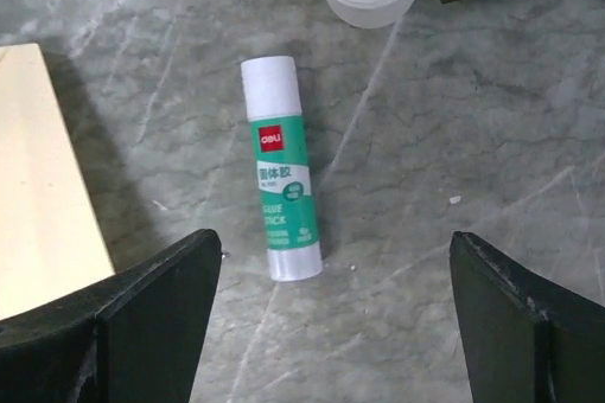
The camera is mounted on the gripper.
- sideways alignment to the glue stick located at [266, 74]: Left: 0.026 meters.
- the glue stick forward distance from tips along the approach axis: 0.063 meters.
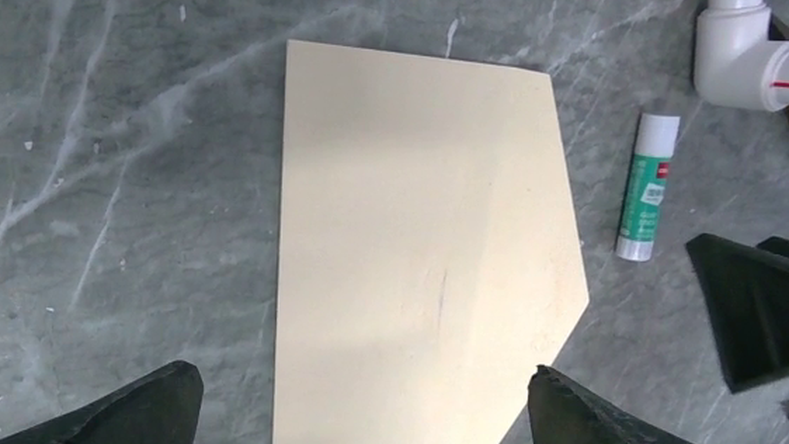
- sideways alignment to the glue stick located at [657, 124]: Right: 0.149 meters.
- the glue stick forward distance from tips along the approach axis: 0.198 meters.
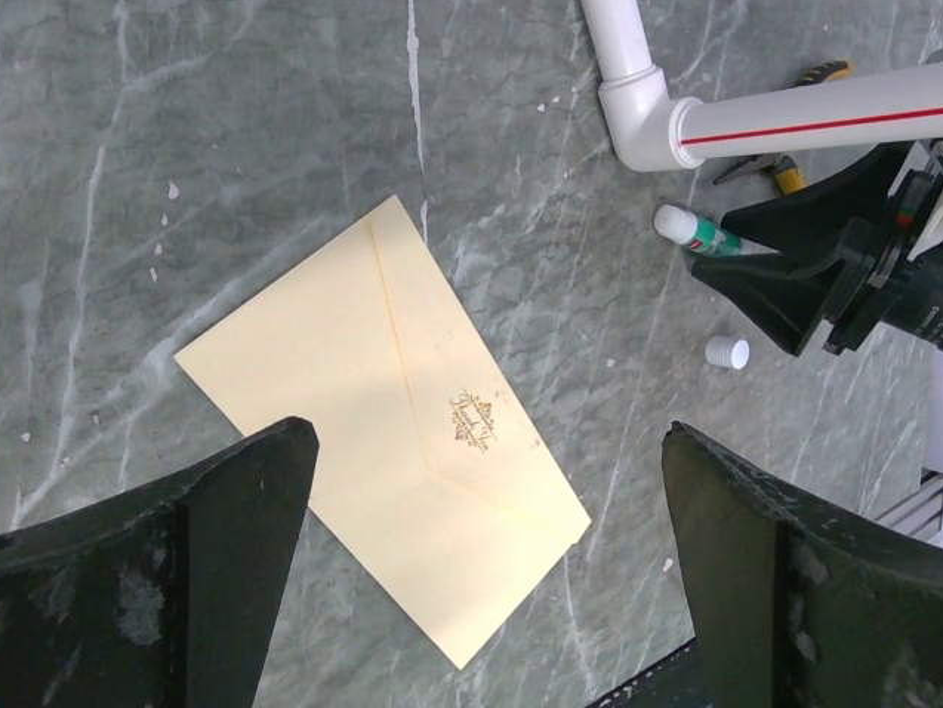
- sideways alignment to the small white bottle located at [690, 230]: Right: 0.107 meters.
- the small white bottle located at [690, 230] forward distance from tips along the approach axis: 0.210 meters.
